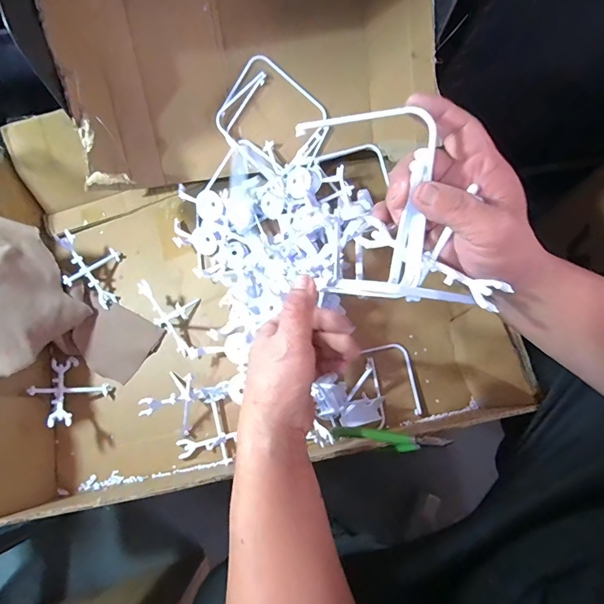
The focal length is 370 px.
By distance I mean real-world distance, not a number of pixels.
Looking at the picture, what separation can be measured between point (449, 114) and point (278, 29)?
1.297 ft

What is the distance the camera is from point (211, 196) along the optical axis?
0.524 meters

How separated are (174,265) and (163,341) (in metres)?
0.115

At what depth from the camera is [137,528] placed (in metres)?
0.727

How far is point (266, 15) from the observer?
0.519 meters

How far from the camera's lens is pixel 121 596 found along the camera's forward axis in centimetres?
61.8

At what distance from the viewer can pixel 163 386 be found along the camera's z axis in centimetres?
51.5

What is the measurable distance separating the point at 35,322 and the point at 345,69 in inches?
21.07

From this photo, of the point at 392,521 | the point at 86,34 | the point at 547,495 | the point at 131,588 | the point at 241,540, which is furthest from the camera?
the point at 392,521

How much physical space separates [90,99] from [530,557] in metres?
0.677

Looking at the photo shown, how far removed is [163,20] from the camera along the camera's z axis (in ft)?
1.627

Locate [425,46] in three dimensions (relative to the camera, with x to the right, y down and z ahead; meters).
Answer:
(0.143, -0.296, 0.433)

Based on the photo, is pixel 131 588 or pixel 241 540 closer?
pixel 241 540

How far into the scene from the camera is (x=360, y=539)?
1.357 ft

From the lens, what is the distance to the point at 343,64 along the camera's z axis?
54.0 centimetres

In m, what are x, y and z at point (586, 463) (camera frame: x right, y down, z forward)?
(0.266, 0.151, 0.349)

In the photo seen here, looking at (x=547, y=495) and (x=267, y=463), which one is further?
(x=547, y=495)

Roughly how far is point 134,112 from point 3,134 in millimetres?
171

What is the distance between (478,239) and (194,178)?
0.431 m

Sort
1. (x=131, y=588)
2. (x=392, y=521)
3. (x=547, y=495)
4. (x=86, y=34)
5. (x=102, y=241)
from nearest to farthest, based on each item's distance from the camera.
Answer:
(x=547, y=495) → (x=86, y=34) → (x=102, y=241) → (x=131, y=588) → (x=392, y=521)

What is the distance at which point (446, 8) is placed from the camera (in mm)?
394

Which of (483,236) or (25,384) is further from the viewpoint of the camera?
(25,384)

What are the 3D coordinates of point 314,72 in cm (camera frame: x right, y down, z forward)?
(1.9, -33.6, 54.6)
